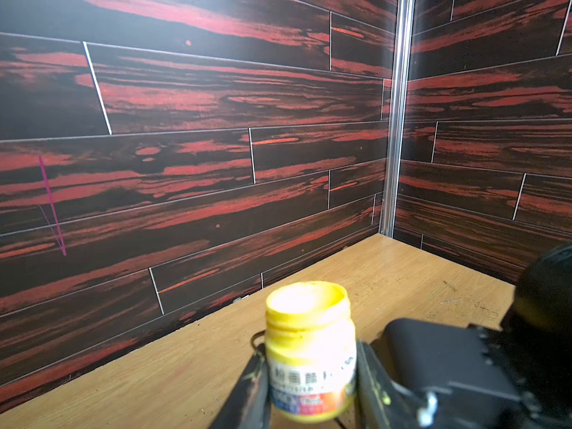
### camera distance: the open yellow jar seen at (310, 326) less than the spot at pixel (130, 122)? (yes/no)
yes

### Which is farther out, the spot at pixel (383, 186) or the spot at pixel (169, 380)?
spot at pixel (383, 186)

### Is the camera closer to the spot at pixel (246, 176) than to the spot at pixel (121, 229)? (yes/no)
no

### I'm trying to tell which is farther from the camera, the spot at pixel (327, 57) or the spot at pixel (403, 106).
spot at pixel (403, 106)

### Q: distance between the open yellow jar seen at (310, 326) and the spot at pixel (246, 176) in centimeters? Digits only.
47.5

